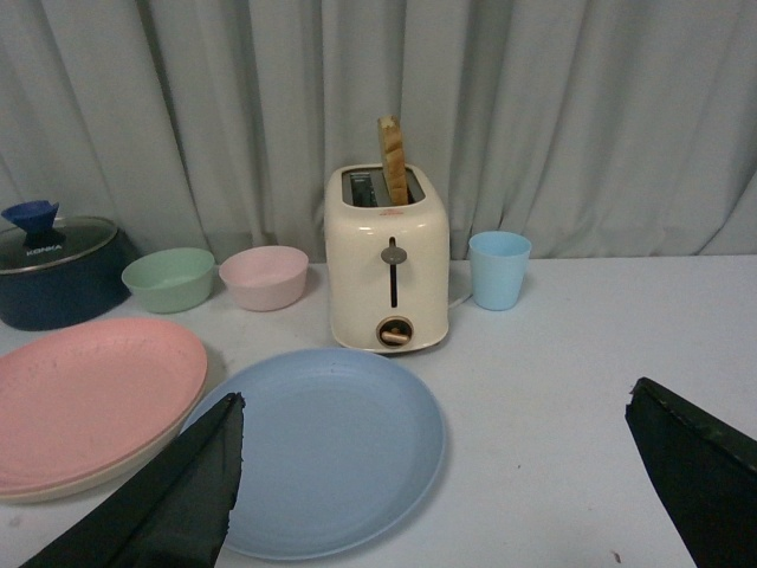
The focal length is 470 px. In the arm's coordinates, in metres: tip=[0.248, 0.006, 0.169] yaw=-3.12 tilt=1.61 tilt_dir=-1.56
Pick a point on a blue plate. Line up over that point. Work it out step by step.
Blue plate: pixel (324, 444)
Where the gripper would land: below the image
Error right in the image: about -0.063 m
Error up in the image: about 0.229 m
Image right, in the arm's axes = (cos(yaw), sin(yaw)) = (cos(-3.12), sin(-3.12)) = (-1.000, -0.022)
Image up, in the arm's axes = (-sin(yaw), cos(yaw)) = (0.022, -1.000)
Move = error right * image right + error up * image up = -0.063 * (-1.000, -0.022) + 0.229 * (0.022, -1.000) = (0.068, -0.228) m
Goal = tip + move = (0.248, 0.006) + (0.068, -0.228) = (0.316, -0.222) m
Distance to move = sqrt(0.068^2 + (-0.228)^2) = 0.238 m
Lined up before moving (within 0.02 m)? 0.238 >= 0.02, so no
